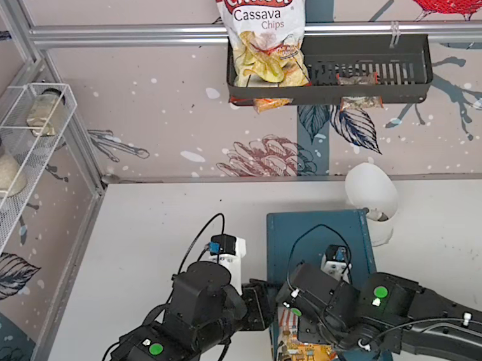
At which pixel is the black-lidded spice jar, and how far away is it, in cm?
(0, 174), 74.1 cm
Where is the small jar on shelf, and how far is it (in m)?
(41, 120), 0.843 m
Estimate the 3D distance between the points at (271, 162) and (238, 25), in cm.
45.4
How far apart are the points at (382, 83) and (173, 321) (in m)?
0.634
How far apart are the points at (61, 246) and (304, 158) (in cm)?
65.3
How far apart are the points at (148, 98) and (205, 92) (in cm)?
13.4
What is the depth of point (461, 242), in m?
1.090
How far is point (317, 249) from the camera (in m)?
0.714
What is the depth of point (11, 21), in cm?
89.8
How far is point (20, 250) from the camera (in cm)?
95.2
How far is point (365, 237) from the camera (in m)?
0.825
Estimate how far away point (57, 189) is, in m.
1.106
